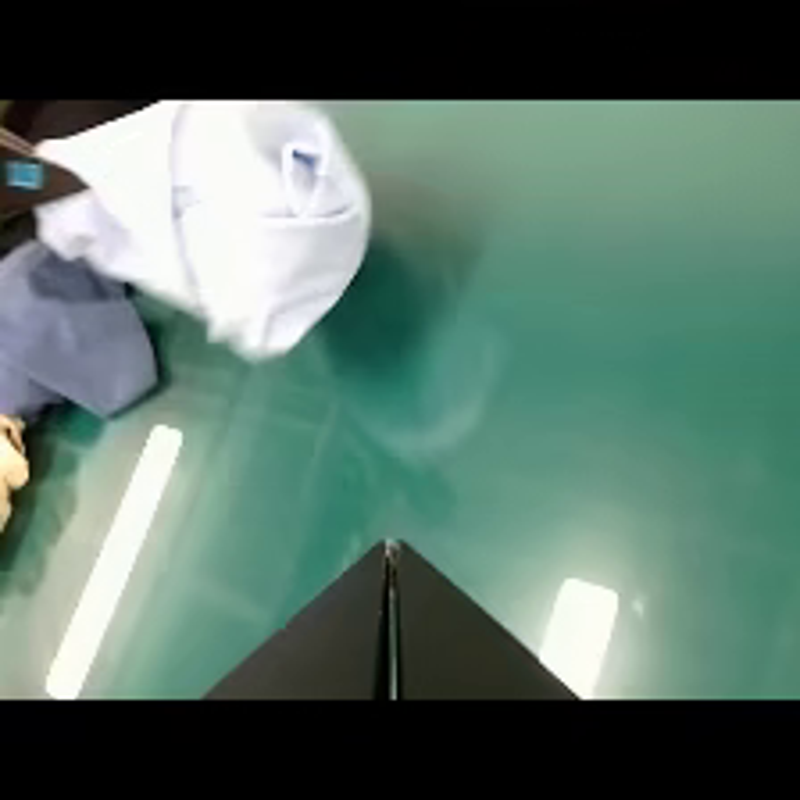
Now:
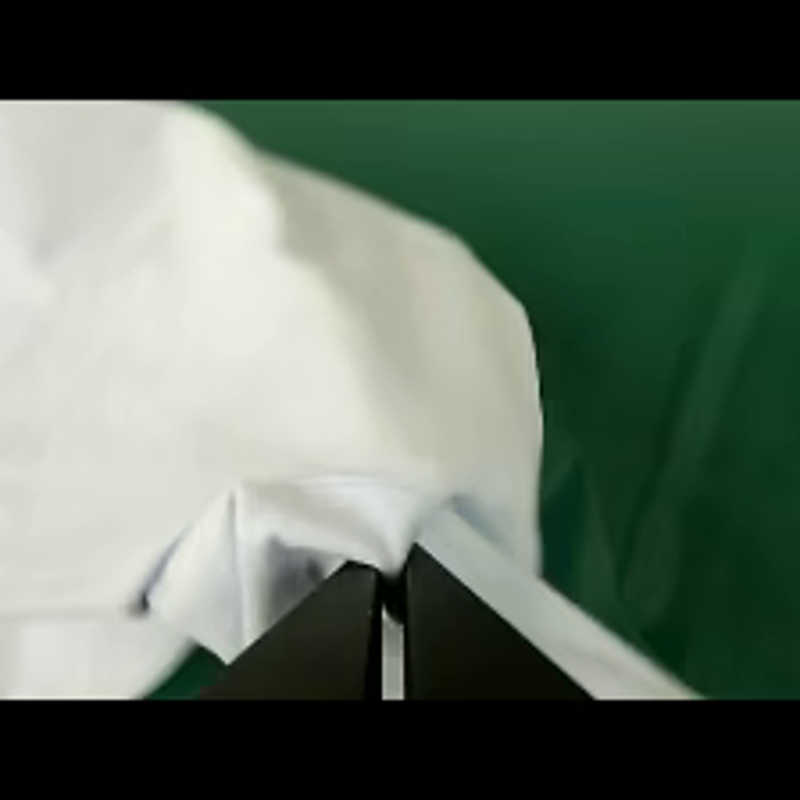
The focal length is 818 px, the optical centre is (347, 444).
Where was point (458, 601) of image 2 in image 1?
on the gripper
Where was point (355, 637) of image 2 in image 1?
on the gripper
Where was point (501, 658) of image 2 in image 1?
on the gripper
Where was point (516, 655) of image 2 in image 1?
on the gripper
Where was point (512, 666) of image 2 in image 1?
on the gripper
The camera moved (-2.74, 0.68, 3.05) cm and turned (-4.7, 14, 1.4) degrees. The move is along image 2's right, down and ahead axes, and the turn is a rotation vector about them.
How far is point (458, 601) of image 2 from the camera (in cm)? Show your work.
In image 1: it moves with the camera, so can't triangulate
Depth by eye ≈ 13.5 cm
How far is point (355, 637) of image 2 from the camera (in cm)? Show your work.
In image 1: it moves with the camera, so can't triangulate
Depth by eye ≈ 12.5 cm
